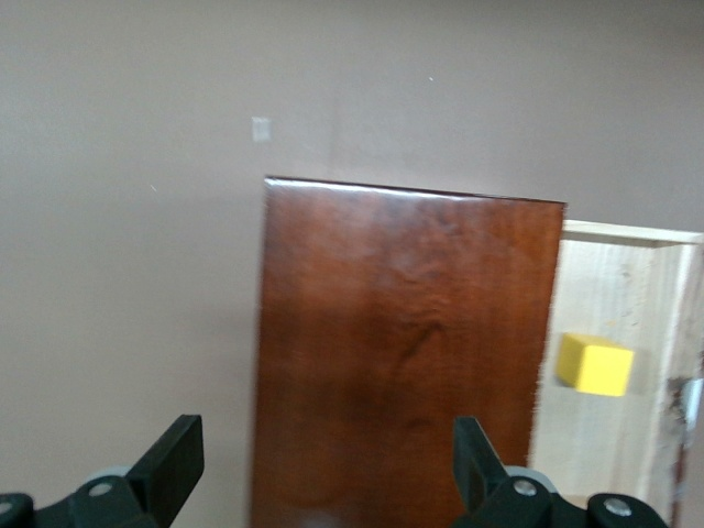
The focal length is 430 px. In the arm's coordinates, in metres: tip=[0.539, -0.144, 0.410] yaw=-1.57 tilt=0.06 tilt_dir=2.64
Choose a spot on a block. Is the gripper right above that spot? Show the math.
Block: at (594, 364)
Going straight down, the gripper lands at: (350, 306)
Error right in the image ≈ 0.239 m
Error up in the image ≈ -0.073 m
Image right, in the arm's axes = (cos(yaw), sin(yaw)) = (cos(-1.57), sin(-1.57)) = (0.001, -1.000)
Image up, in the arm's axes = (-sin(yaw), cos(yaw)) = (1.000, 0.001)
Move = error right * image right + error up * image up = 0.239 * (0.001, -1.000) + (-0.073) * (1.000, 0.001) = (-0.073, -0.239) m
Goal = tip + move = (0.539, -0.144) + (-0.073, -0.239) = (0.466, -0.383) m
Distance to move = sqrt((-0.073)^2 + (-0.239)^2) = 0.250 m
Lined up (within 0.02 m)? 0.250 >= 0.02, so no
